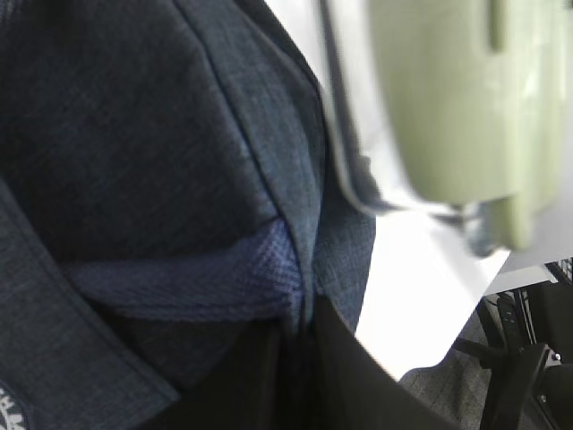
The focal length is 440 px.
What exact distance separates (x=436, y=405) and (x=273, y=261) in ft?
5.128

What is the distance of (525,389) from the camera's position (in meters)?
0.453

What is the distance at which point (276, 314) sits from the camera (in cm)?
10.0

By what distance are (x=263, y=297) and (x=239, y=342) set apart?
0.013 m

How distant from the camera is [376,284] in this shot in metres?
0.420

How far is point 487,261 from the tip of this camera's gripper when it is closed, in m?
0.497

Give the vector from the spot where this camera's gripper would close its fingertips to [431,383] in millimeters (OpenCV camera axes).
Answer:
(470, 568, 1336)

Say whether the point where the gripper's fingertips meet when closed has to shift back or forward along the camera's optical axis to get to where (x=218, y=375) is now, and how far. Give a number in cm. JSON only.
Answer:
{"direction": "back", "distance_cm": 4.3}

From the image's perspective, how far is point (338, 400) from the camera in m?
0.070

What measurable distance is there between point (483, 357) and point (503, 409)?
112.6 centimetres

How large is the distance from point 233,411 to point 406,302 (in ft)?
1.301

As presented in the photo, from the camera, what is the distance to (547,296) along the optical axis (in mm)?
1132

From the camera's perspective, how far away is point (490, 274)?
0.542 metres

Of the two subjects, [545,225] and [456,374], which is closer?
[545,225]

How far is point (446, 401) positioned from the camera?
1.467m

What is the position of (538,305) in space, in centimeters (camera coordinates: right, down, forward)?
(65.9, 27.8, 116.4)

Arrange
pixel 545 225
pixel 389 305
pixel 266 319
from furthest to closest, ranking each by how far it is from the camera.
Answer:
pixel 545 225 > pixel 389 305 > pixel 266 319

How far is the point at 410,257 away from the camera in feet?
1.520

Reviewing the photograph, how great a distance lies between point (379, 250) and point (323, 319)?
0.351 m

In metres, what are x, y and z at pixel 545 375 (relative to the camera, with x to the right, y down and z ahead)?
(0.271, 0.184, 0.466)

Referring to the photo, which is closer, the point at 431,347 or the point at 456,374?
the point at 431,347

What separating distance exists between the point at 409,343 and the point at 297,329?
1.162ft

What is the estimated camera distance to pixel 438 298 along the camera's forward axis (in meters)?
0.464

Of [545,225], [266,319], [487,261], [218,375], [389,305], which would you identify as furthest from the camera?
[545,225]

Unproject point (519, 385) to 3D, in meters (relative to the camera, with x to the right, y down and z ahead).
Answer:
(0.242, 0.193, 0.462)
